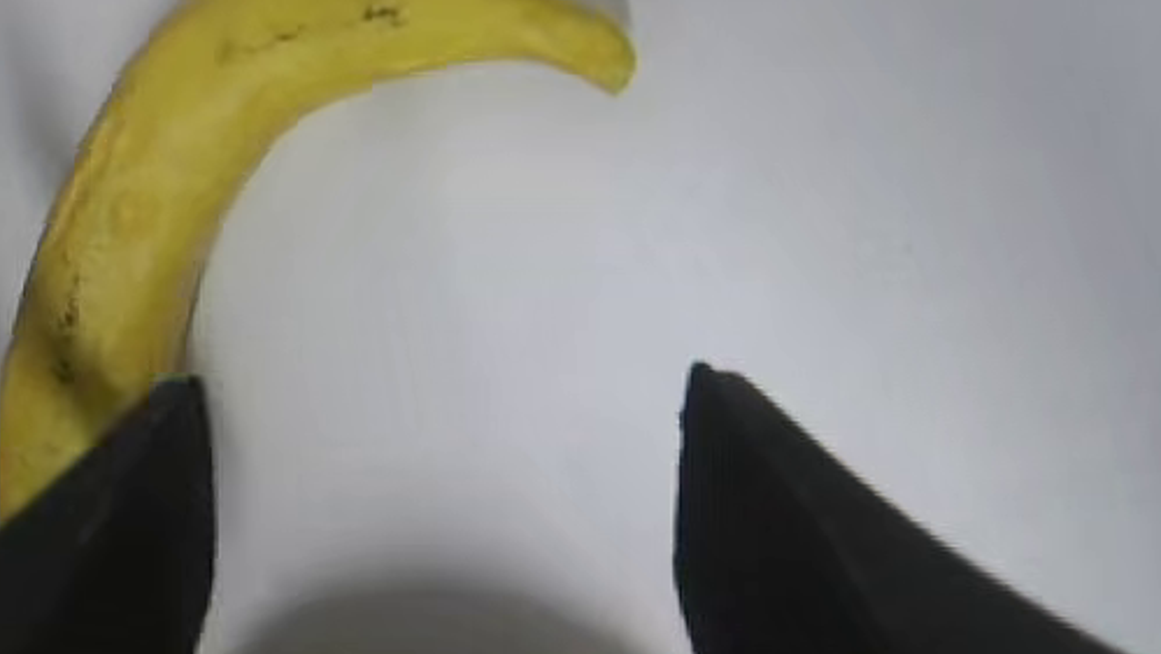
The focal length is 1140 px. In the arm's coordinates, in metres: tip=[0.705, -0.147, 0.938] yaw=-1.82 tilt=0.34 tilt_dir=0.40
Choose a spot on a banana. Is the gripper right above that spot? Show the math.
Banana: at (226, 157)
Going straight down, the gripper lands at: (558, 239)
Gap right in the picture ≈ -0.064 m
Gap up in the picture ≈ 0.021 m
Picture right, in the arm's axes = (cos(yaw), sin(yaw)) = (cos(-1.82), sin(-1.82)) = (-0.247, -0.969)
Picture up, in the arm's axes = (-sin(yaw), cos(yaw)) = (0.969, -0.247)
Move = gap right × picture right + gap up × picture up = -0.064 × (-0.247, -0.969) + 0.021 × (0.969, -0.247) = (0.036, 0.057) m
New position = tip + move = (0.705, -0.147) + (0.036, 0.057) = (0.741, -0.090) m
Distance to move = √(0.036² + 0.057²) = 0.067 m
Lined up (within 0.02 m)? 0.067 ≥ 0.02, so no
